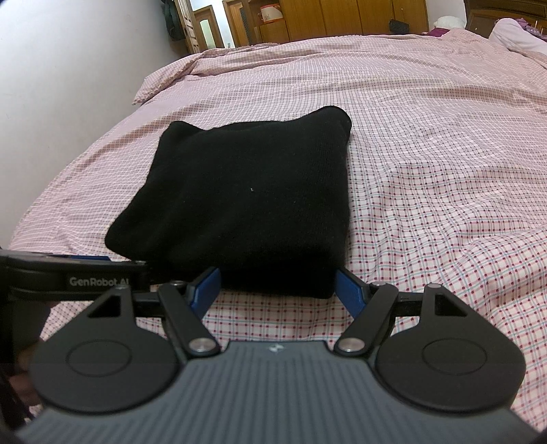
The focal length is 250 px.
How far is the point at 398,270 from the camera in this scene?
167 millimetres

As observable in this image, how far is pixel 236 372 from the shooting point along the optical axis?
0.156ft

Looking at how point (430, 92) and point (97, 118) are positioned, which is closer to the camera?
point (430, 92)

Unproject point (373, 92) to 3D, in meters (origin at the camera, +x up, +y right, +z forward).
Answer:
(0.243, 0.188, 0.441)

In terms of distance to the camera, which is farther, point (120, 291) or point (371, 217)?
point (371, 217)

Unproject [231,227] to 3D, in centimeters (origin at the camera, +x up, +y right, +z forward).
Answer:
(-0.8, -2.8, 15.1)

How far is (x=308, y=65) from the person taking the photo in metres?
0.720

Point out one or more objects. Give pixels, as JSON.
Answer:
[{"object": "white wall", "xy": [69, 69]}, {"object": "black garment", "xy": [245, 190]}]

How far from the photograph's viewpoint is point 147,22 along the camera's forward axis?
1.976 m

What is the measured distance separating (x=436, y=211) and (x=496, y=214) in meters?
0.067

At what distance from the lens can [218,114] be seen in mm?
512

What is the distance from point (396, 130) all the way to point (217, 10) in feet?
12.299

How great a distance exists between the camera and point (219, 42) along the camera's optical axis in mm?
2970

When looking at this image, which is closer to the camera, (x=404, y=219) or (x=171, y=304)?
(x=171, y=304)

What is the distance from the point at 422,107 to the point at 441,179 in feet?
0.699

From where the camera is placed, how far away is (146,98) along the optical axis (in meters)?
1.026

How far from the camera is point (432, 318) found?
0.061 meters
